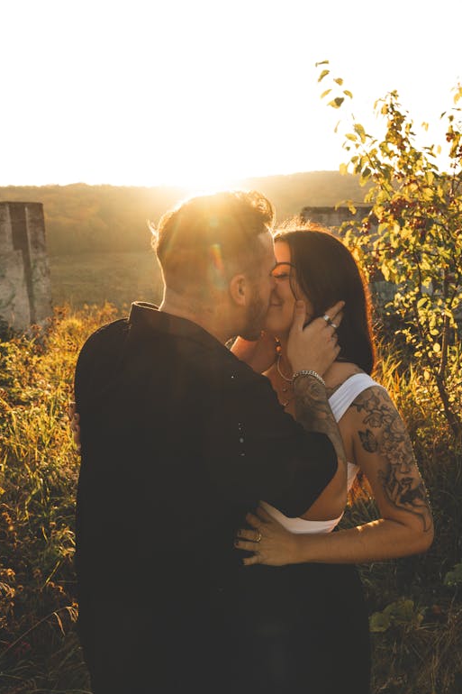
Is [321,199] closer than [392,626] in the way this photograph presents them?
No

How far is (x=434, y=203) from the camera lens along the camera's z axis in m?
4.58

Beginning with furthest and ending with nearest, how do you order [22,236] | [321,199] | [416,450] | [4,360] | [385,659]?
[321,199] → [22,236] → [4,360] → [416,450] → [385,659]

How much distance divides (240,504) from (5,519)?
2.87 m

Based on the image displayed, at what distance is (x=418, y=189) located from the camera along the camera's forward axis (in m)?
4.58

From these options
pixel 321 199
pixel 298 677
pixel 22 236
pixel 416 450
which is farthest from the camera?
pixel 321 199

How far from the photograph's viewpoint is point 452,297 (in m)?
4.89

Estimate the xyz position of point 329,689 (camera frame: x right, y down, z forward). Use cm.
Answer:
(28, 96, 174)

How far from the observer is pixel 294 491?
4.69ft

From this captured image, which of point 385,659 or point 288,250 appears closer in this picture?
point 288,250

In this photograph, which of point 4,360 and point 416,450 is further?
point 4,360

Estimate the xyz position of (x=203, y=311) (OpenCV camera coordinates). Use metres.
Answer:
(-0.07, -0.09, 1.67)

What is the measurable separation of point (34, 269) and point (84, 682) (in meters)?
9.45

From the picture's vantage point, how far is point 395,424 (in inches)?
74.8

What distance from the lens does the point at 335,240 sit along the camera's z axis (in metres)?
2.15

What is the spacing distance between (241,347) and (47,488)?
2260mm

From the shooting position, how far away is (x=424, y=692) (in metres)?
2.97

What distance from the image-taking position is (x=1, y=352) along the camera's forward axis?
8.28 metres

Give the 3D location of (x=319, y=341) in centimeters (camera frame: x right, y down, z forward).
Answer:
(27, -2, 199)

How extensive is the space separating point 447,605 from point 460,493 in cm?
80

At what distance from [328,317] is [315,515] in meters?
0.67

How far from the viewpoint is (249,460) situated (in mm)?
1404

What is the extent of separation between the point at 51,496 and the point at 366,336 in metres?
2.81
